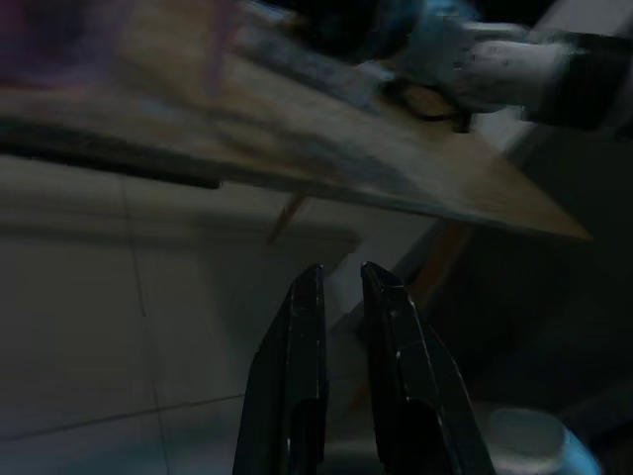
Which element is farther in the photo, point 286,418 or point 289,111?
point 289,111

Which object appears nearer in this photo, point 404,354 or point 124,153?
point 404,354

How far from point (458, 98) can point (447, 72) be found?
24 millimetres

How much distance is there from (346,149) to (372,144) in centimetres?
6.2

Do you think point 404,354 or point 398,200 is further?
point 398,200

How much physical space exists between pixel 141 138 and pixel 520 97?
0.259m

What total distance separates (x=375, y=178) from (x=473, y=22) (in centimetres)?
15.9

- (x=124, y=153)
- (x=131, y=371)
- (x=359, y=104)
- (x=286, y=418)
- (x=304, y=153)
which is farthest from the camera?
(x=131, y=371)

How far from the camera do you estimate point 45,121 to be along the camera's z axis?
0.203 m

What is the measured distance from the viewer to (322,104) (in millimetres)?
460

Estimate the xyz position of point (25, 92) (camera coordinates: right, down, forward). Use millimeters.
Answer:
(-156, -78, 208)

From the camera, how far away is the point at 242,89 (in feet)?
1.203

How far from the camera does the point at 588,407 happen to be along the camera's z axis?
95.1 cm

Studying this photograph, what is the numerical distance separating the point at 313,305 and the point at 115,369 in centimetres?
98.9

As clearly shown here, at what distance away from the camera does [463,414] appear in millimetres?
65

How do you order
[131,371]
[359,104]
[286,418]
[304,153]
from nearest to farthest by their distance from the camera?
[286,418], [304,153], [359,104], [131,371]

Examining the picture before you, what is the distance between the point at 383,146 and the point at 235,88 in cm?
19.0

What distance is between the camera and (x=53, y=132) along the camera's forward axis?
0.672ft

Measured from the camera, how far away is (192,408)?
935 millimetres

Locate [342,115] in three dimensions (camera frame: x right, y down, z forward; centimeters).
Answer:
(3.1, -14.5, 46.8)

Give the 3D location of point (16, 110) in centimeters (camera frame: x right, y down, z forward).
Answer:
(-15.2, -6.5, 19.7)

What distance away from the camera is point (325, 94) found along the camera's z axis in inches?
19.26

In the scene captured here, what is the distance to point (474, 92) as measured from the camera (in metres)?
0.287
